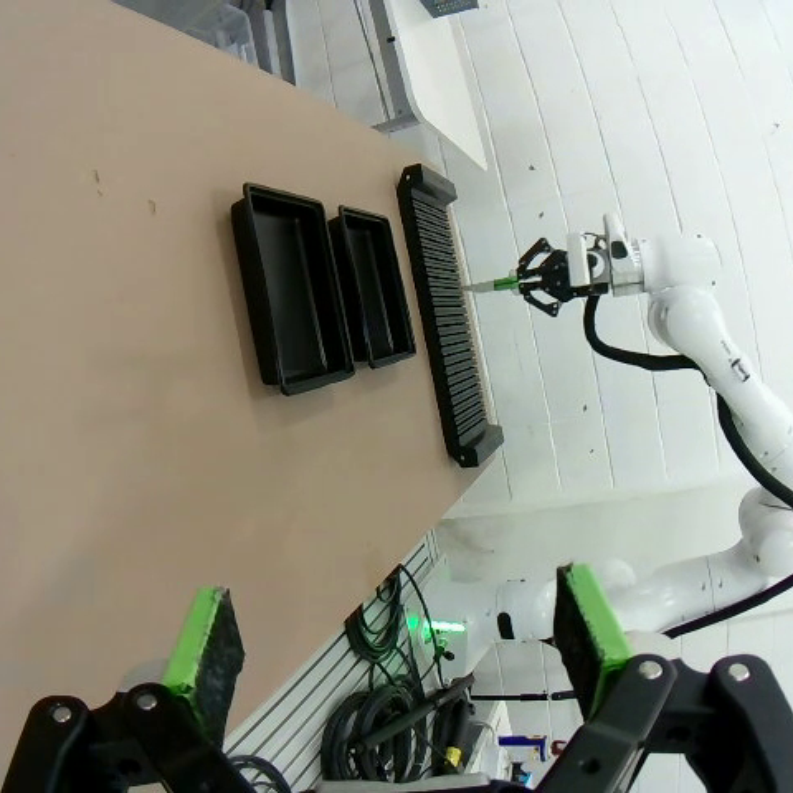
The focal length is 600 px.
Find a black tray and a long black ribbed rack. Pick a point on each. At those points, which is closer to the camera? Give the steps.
Black tray: at (280, 227), depth ≈ 56.9 cm
Long black ribbed rack: at (471, 438), depth ≈ 96.5 cm
Depths: 56.9 < 96.5
Closer: black tray
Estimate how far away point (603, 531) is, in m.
2.016
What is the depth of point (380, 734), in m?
0.794
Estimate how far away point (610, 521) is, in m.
2.003
